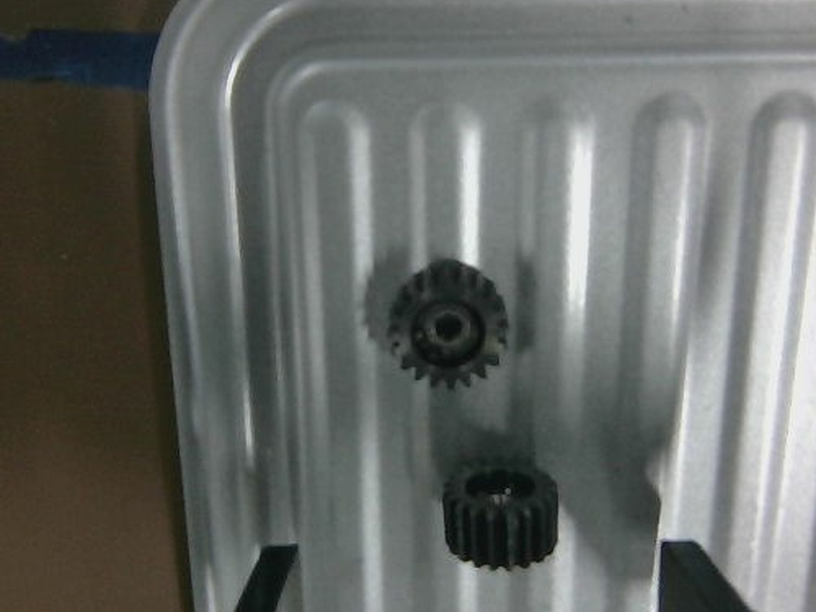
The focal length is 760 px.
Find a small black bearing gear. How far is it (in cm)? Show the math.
Pixel: (447, 322)
Endpoints: (408, 367), (492, 283)
Size in pixels = √((492 - 408)² + (367 - 283)²) = 119 px
Actual size ≈ 2.2 cm
Distance = focal length × actual size / size in pixels = 760 × 2.2 / 119 = 14.1 cm
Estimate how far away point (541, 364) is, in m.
0.147
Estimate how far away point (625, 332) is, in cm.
14.5
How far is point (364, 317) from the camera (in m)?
0.148
